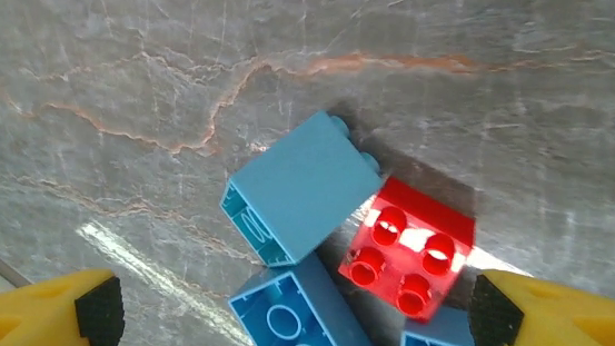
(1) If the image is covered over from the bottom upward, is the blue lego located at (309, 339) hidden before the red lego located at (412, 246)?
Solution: yes
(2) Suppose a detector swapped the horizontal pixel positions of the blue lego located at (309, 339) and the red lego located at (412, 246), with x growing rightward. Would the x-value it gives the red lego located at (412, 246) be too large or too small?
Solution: too small
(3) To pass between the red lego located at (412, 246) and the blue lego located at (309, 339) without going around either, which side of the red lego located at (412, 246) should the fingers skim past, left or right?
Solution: left
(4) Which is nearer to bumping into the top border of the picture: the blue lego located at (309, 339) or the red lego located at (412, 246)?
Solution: the red lego
